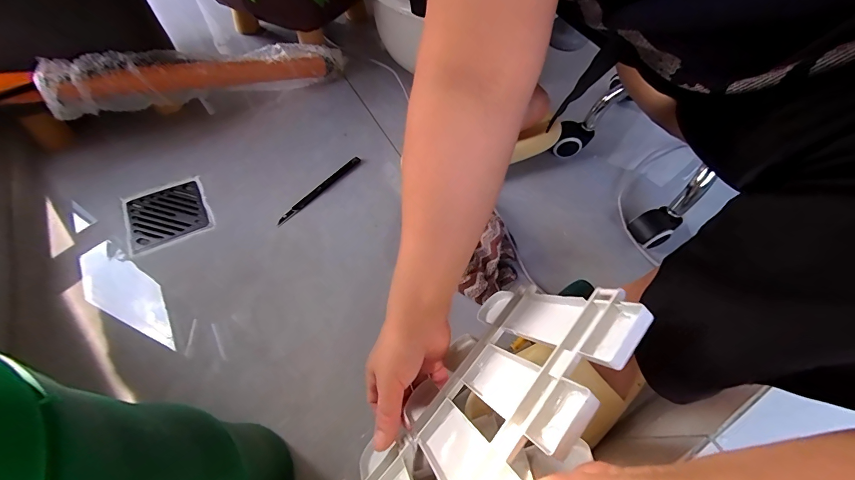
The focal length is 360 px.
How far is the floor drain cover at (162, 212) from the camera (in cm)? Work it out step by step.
Opposite edges: (128, 228), (205, 202)
Real span ≈ 11.4 cm
Span in the image = √((205 - 128)² + (228 - 202)²) = 81 px
Distance = focal length · real span / span in the image = 360 · 11.4 / 81 = 50.7 cm
